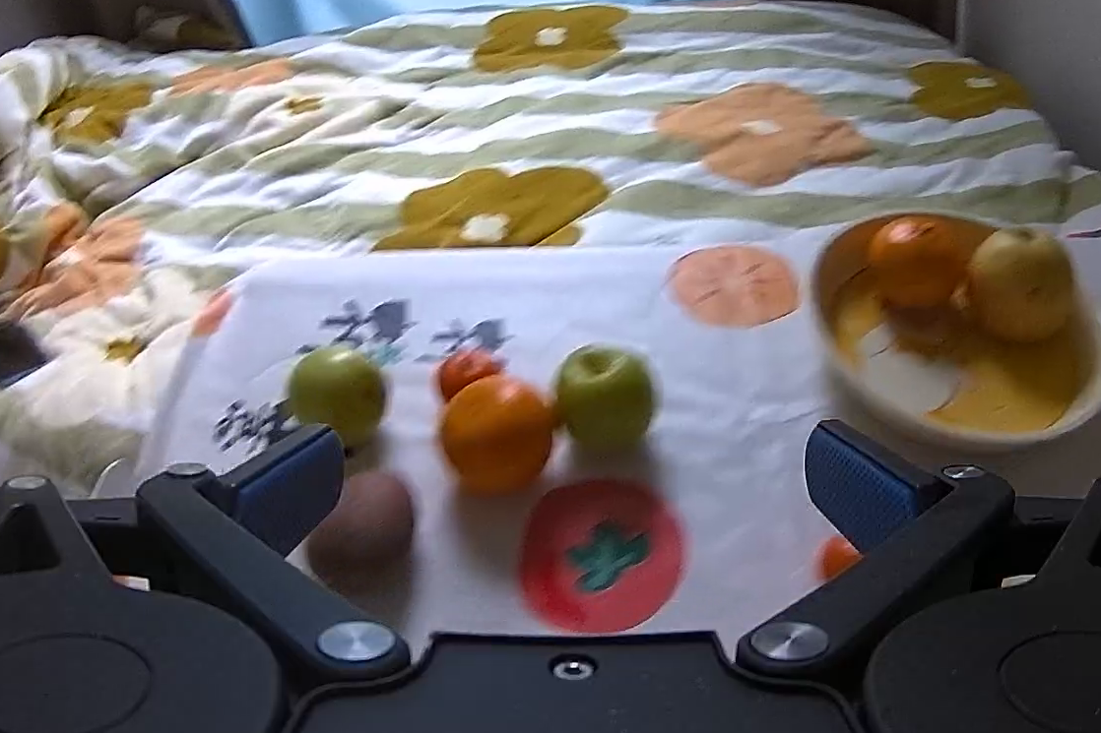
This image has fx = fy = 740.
the green apple near (605,392) broader than 3 centimetres yes
So how far away from us is the flowered quilt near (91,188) in this picture in cm? Round it. 96 centimetres
